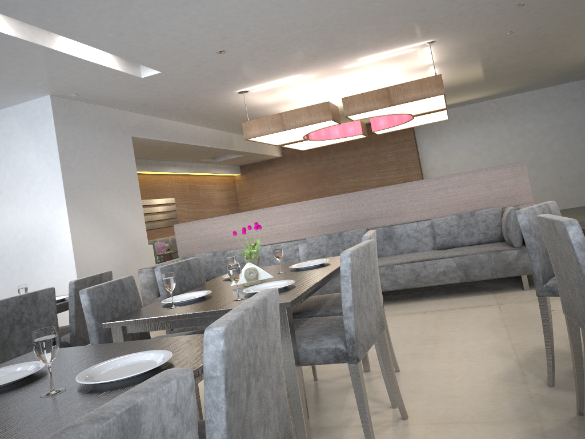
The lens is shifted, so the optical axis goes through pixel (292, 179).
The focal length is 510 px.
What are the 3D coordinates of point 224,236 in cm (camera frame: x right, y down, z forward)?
(-76, 63, 562)

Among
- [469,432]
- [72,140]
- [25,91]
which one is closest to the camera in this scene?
[469,432]

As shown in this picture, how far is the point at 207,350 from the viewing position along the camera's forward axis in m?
0.88

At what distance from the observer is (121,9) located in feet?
11.4

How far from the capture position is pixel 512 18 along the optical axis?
207 inches

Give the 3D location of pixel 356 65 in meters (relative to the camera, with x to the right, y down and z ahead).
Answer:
(0.76, -1.36, 6.03)

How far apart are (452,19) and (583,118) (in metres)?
6.75

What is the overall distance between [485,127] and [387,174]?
2.29 metres

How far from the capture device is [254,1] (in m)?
3.73

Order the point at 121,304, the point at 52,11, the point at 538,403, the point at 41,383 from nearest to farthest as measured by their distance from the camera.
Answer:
the point at 41,383 < the point at 538,403 < the point at 121,304 < the point at 52,11

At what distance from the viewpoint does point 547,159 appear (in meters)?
10.3

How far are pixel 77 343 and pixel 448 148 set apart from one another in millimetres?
9474

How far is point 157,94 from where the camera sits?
5.77m

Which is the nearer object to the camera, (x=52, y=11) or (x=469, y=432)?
(x=469, y=432)

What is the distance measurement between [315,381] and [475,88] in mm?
7540

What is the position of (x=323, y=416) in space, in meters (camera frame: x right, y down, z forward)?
(0.14, 1.06, 2.27)

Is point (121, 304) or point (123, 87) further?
point (123, 87)

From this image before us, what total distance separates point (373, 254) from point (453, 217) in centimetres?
281

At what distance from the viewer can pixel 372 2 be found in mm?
4156

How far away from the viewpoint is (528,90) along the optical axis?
1024 centimetres

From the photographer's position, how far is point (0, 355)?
232 centimetres

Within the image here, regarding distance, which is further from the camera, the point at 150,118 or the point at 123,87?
the point at 150,118

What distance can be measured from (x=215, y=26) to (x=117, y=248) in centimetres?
286
